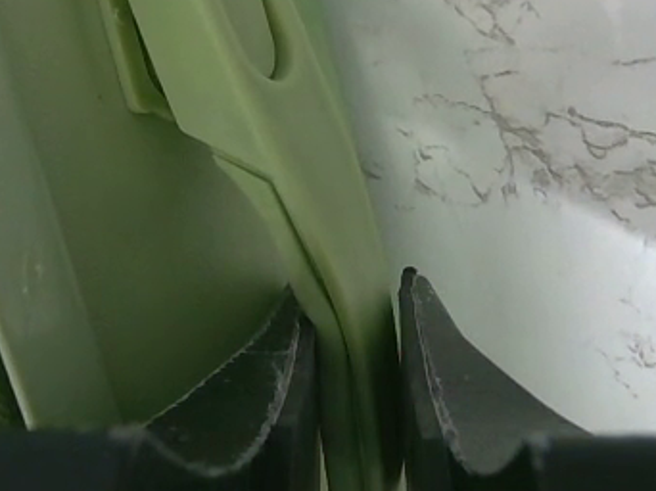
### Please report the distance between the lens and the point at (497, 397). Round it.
I'd estimate 9 cm.

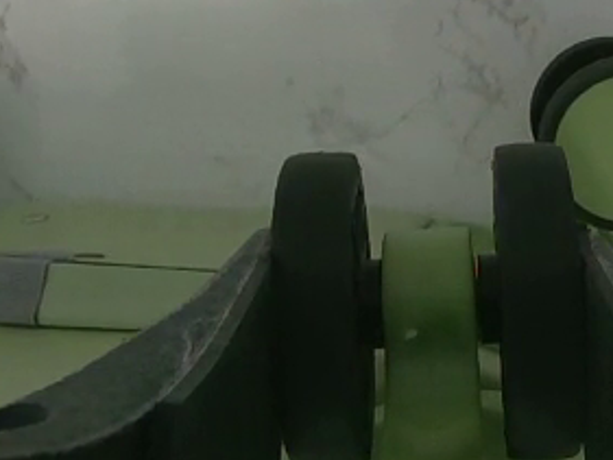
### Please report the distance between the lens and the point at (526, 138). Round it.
I'd estimate 31 cm.

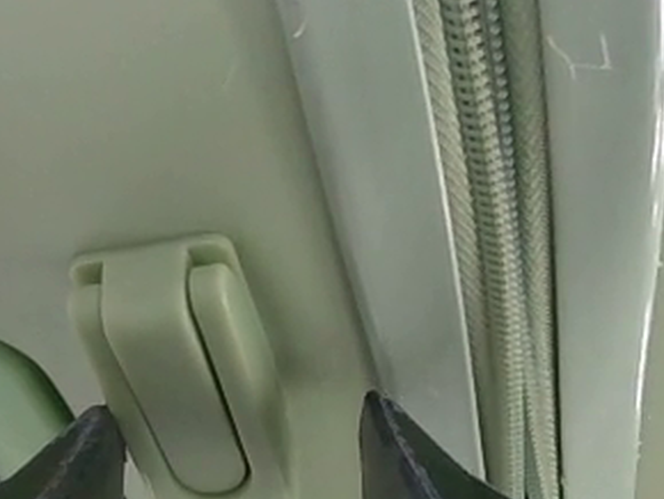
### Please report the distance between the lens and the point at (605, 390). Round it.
I'd estimate 15 cm.

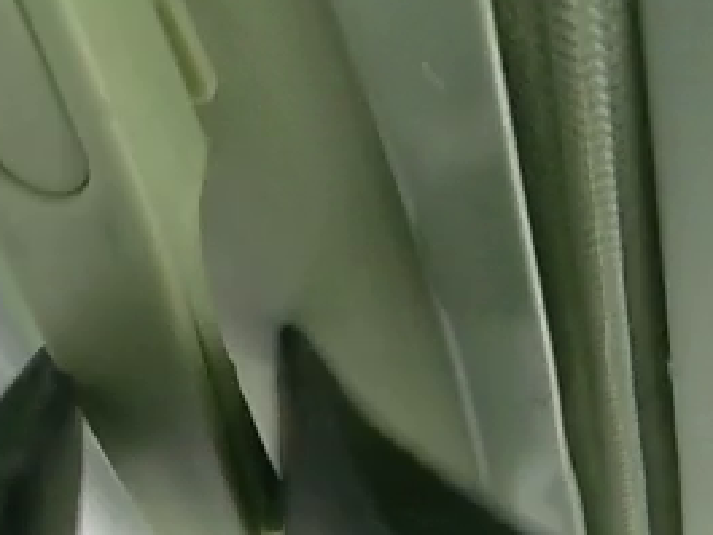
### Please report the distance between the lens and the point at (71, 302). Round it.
I'd estimate 11 cm.

